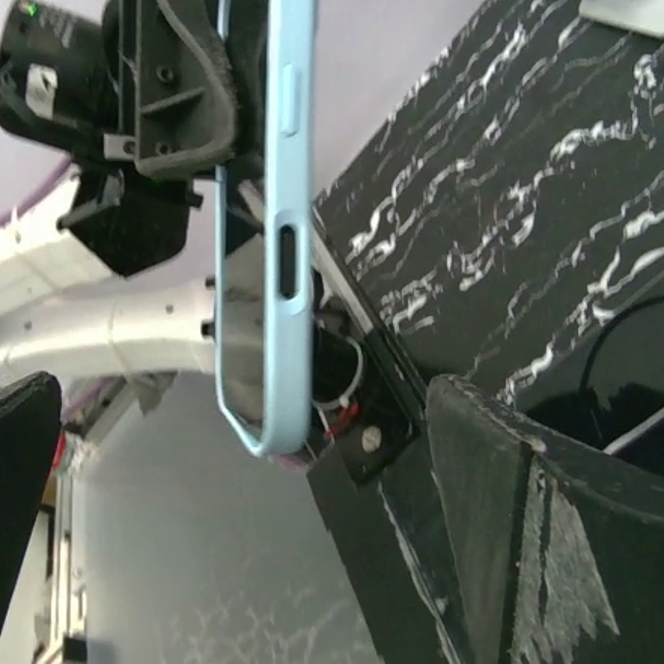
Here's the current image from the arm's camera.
Tell me if the tool tip is pointed at the light-blue phone near (276,434) with no more than 12 millimetres of miss. Format: JSON Answer: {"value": false}
